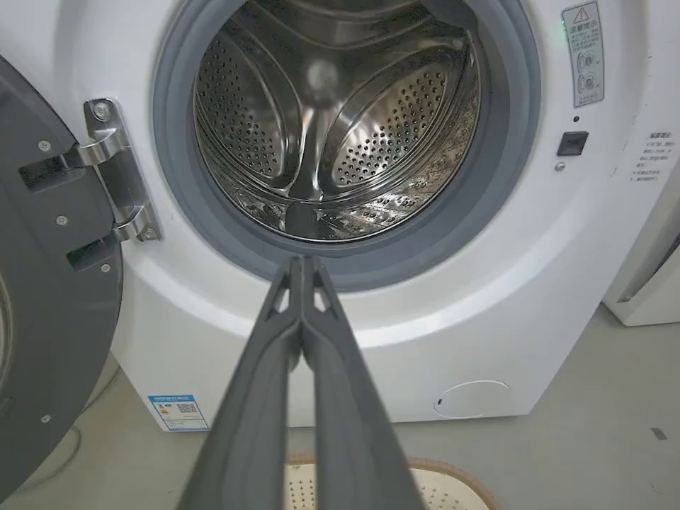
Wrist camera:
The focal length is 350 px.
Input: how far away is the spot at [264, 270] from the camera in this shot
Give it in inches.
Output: approximately 15.2 inches
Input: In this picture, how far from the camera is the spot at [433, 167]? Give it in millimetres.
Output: approximately 668 millimetres
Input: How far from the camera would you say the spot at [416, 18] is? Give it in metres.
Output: approximately 0.564 metres
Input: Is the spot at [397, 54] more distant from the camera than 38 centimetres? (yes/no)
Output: yes
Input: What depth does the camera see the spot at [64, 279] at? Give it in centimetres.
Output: approximately 26.1 centimetres
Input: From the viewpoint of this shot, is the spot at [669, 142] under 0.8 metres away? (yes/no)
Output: yes
